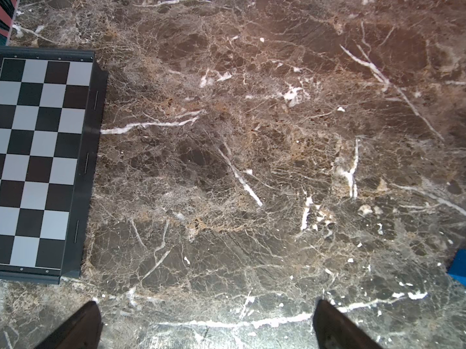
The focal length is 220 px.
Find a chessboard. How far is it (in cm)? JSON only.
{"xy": [23, 204], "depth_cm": 23.4}
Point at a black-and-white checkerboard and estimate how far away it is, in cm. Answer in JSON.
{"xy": [17, 225], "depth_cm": 23.1}
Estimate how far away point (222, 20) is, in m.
0.304
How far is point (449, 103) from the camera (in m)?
0.278
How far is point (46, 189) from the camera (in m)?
0.236
